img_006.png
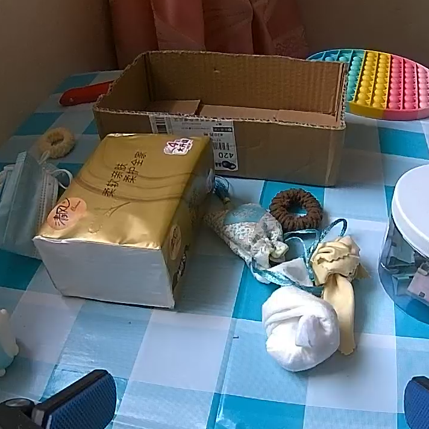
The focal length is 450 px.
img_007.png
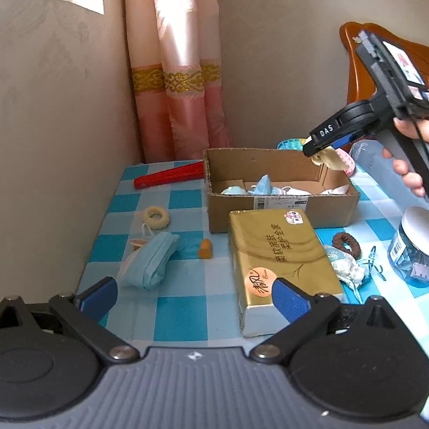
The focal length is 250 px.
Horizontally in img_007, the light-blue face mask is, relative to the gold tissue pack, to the left.
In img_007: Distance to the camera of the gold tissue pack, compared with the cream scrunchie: closer.
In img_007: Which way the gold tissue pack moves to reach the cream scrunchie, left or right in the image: left.
